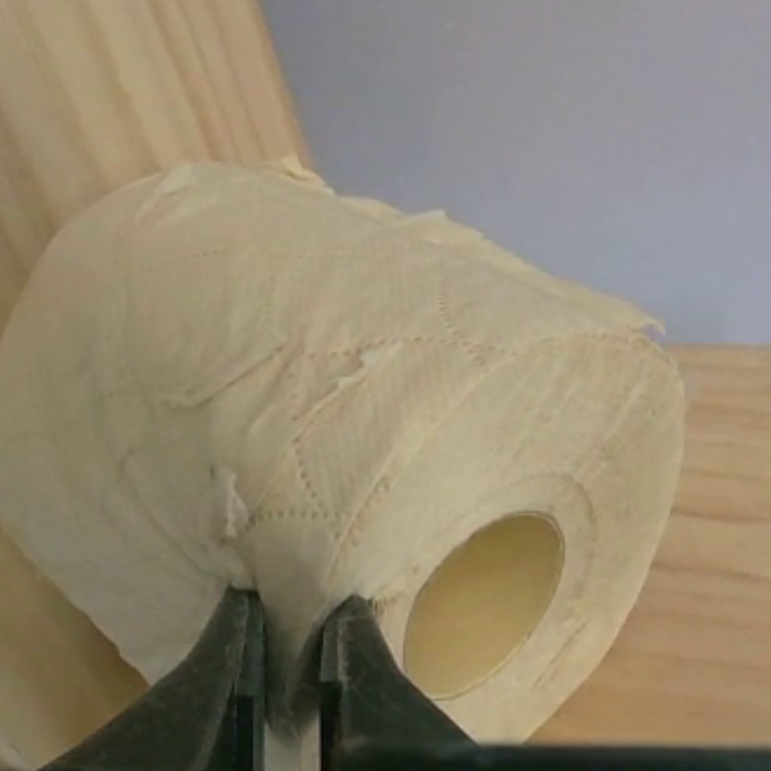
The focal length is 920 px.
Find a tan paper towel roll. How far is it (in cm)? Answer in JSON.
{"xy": [289, 390], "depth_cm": 13.5}
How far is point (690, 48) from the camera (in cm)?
29.9
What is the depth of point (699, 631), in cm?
21.8
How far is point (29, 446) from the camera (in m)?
0.169
